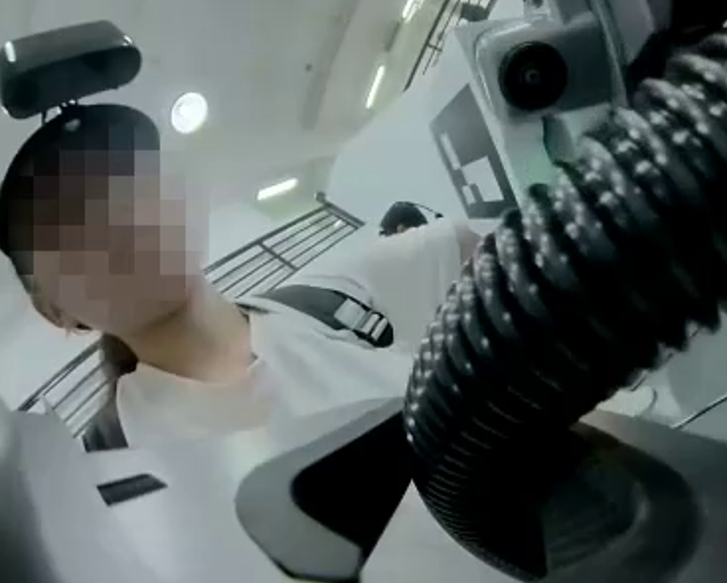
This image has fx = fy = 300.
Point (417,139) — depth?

368cm

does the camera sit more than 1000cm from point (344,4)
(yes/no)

No

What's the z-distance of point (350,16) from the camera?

480cm

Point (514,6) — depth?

271cm

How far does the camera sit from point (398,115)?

366cm

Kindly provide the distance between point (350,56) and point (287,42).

187cm

